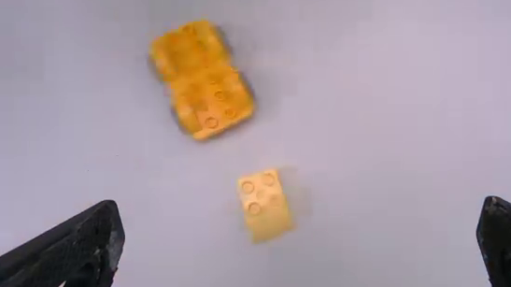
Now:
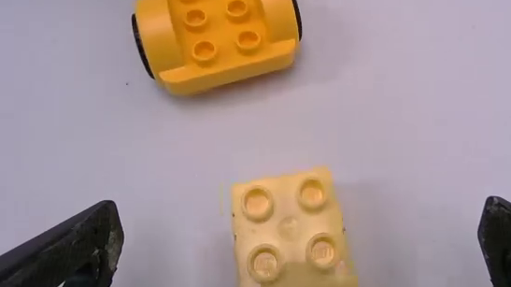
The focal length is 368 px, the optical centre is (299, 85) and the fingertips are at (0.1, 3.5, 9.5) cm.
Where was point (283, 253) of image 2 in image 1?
[260, 203]
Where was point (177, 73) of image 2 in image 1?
[200, 133]
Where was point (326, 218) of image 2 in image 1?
[275, 187]
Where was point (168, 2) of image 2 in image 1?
[186, 96]
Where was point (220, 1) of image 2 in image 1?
[210, 90]
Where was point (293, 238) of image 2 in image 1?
[263, 197]
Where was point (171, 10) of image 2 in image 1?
[189, 101]
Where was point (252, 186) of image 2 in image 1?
[244, 180]
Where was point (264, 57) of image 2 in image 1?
[238, 118]
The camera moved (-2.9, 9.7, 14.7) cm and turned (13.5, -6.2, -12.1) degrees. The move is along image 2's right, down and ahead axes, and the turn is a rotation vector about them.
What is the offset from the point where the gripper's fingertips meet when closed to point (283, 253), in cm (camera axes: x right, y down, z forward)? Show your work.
Match in image 1: (260, 203)
Lens distortion: small
Corrected for the turn = (260, 203) rotated by (-13.5, 6.2, 12.1) degrees = (262, 298)
Shift in y = 298 − 253 = 45 px
Pixels from centre = 298 − 85 = 213 px
Depth = (focal length × move down − pixels from centre × move ahead) ÷ shift = (368 × 9.7 − 213 × 14.7) ÷ 45 = (3569.6 − 3131.1) ÷ 45 = 438.5 ÷ 45 = 9.7 cm
Right of the camera = (x − centre x) × depth ÷ focal length = (283 − 299) × 9.7 ÷ 368 = -0.4 cm
Down from the camera = (y − centre y) × depth ÷ focal length = (253 − 85) × 9.7 ÷ 368 = 4.4 cm
From the fingertips = (right, down, depth) − fingertips = (-0.4, 4.4, 9.7) − (0.1, 3.5, 9.5) = (-0.5, 0.9, 0.2) cm
Is that point where the fingertips would close? maybe
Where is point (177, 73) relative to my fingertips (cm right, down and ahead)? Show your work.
Match in image 1: (200, 133)
Lens distortion: small
Corrected for the turn = (200, 133) rotated by (-13.5, 6.2, 12.1) degrees = (220, 204)
Shift in y = 204 − 73 = 131 px
Pixels from centre = 204 − 85 = 119 px
Depth = (focal length × move down − pixels from centre × move ahead) ÷ shift = (368 × 9.7 − 119 × 14.7) ÷ 131 = (3569.6 − 1749.3) ÷ 131 = 1820.3 ÷ 131 = 13.9 cm
Right of the camera = (x − centre x) × depth ÷ focal length = (177 − 299) × 13.9 ÷ 368 = -4.6 cm
Down from the camera = (y − centre y) × depth ÷ focal length = (73 − 85) × 13.9 ÷ 368 = -0.5 cm
From the fingertips = (right, down, depth) − fingertips = (-4.6, -0.5, 13.9) − (0.1, 3.5, 9.5) = (-4.7, -4.0, 4.4) cm
Is that point where the fingertips would close? no
